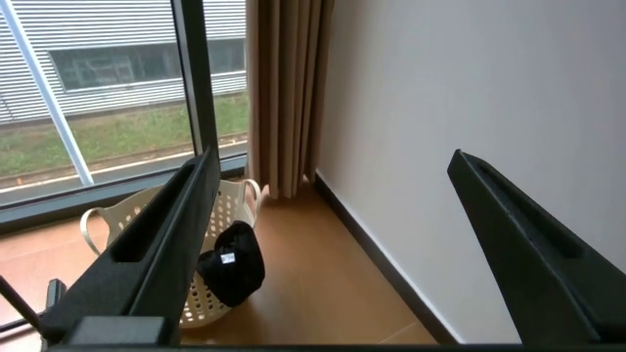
The actual distance between the spot at pixel (417, 285) and the spot at pixel (83, 66) is close to 60.3 in.
The real-world distance between the spot at pixel (380, 198) and the spot at pixel (295, 283) is approximately 17.2 in.
The depth at the spot at pixel (79, 98) is 51.3 in.
The picture puts the spot at pixel (153, 27) at a depth of 50.7 in.
Between the spot at pixel (619, 46) and the spot at pixel (83, 66), the one that lies farther from the camera is the spot at pixel (83, 66).
In this image, the depth of the spot at pixel (295, 283) is roughly 45.6 in.
The Euclidean distance from the spot at pixel (79, 98) to the spot at pixel (619, 46) measures 66.2 in.
